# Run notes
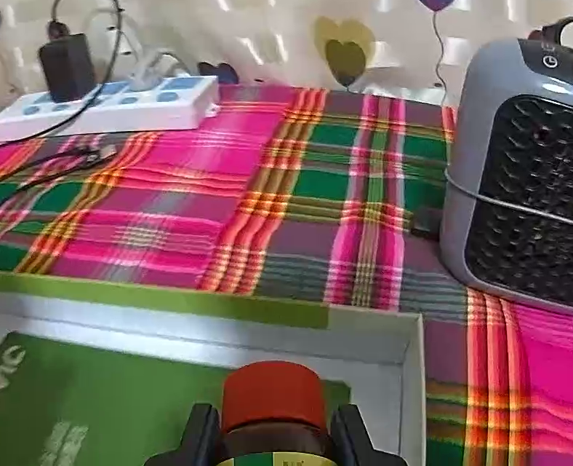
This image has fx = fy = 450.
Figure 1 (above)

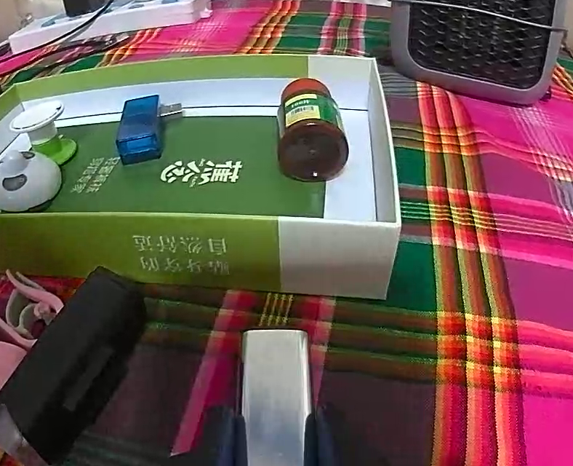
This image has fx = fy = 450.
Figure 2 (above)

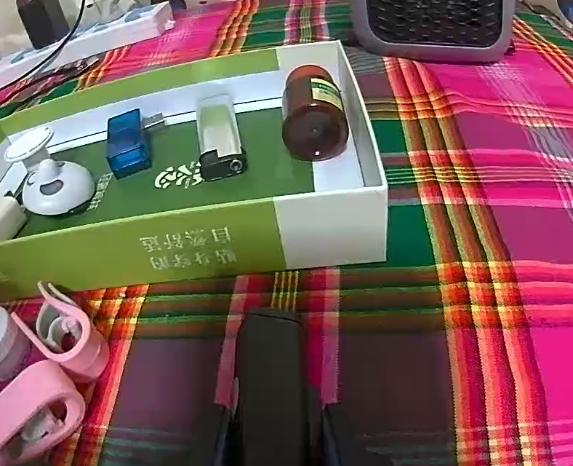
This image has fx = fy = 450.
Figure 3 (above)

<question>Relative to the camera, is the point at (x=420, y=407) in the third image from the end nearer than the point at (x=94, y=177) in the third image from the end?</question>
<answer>Yes</answer>
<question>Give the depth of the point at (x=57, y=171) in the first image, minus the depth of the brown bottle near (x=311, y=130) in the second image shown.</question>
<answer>16.2cm</answer>
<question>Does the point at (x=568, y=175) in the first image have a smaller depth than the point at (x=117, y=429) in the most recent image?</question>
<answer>No</answer>
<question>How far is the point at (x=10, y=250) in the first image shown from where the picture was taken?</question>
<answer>About 26.5cm</answer>
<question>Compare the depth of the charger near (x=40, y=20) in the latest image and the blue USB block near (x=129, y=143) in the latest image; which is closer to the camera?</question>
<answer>The blue USB block</answer>
